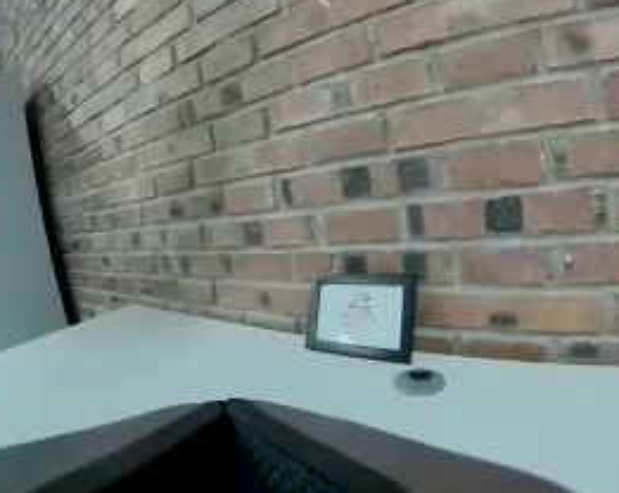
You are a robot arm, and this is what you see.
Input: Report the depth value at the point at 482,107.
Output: Roughly 39 centimeters.
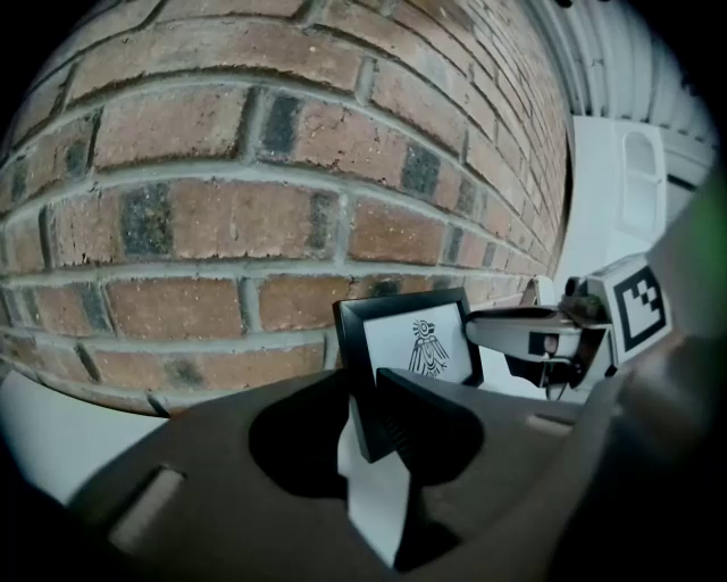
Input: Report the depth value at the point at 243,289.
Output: Roughly 10 centimeters.
